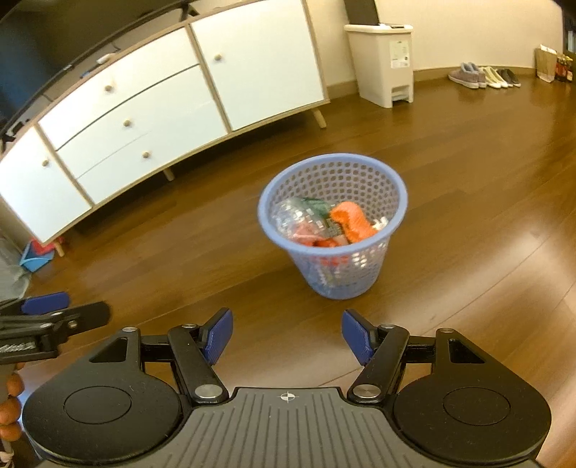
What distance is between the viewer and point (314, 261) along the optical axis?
41.2cm

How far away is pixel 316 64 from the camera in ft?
2.534

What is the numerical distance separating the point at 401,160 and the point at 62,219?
1.317 m

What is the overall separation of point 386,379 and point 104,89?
97.6cm

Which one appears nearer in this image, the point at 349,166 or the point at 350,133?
the point at 349,166

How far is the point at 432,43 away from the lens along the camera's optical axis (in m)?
1.019

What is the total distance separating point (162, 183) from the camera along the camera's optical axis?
3.420 ft

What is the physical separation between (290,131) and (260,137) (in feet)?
0.416

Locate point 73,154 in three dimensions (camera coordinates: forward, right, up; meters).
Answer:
(0.686, -0.769, 0.344)

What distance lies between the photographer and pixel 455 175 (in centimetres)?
68.0

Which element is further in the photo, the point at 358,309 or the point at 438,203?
the point at 438,203

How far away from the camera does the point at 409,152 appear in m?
0.787

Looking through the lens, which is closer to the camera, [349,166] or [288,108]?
[349,166]

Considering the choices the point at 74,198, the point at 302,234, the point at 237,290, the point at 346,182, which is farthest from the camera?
the point at 74,198

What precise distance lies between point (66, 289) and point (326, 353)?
3.329ft

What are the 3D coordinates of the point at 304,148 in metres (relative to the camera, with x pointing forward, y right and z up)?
(0.925, 0.054, 0.370)

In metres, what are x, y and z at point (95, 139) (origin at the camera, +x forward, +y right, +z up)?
(0.690, -0.665, 0.385)

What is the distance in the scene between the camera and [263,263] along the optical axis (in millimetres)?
647

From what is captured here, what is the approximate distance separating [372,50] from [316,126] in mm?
424

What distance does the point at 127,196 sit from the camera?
1.082m

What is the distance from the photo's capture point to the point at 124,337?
3.00 inches

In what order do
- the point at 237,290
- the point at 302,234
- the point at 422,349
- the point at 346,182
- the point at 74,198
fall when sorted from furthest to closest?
the point at 74,198, the point at 237,290, the point at 346,182, the point at 302,234, the point at 422,349

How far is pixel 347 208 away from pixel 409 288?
0.220 metres
